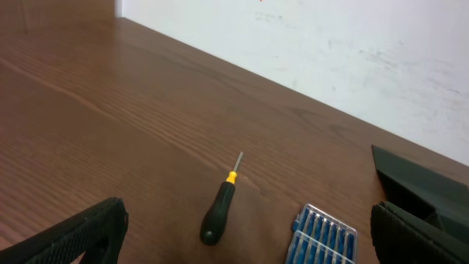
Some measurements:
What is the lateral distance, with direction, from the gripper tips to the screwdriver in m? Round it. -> Left by 0.03 metres
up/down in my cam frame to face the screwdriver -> Down
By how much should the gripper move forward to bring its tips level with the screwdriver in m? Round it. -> 0.12 metres
